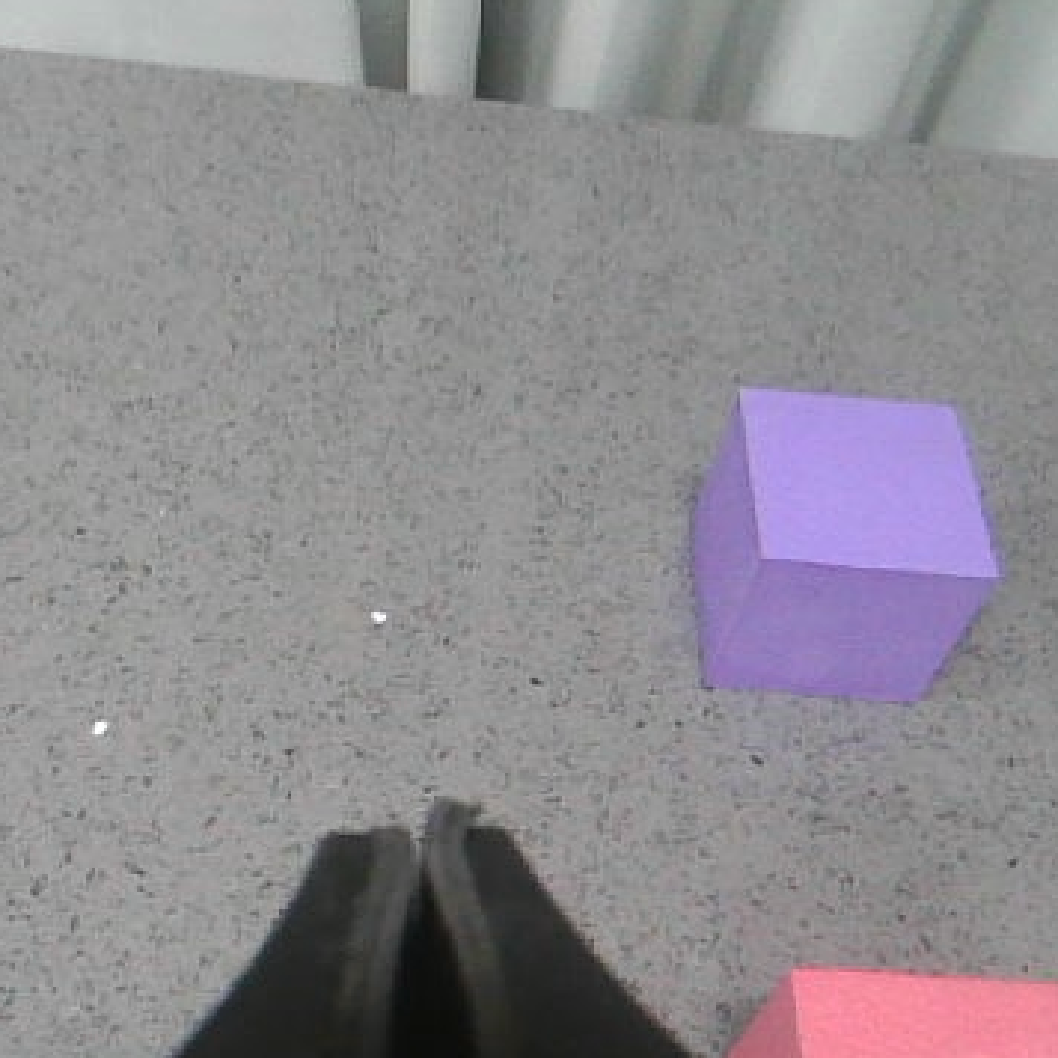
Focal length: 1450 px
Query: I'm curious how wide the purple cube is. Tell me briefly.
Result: A gripper closing on the purple cube needs an opening of about 8.3cm.
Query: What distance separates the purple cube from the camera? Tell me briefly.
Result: The purple cube appears at a camera distance of 37.4cm.
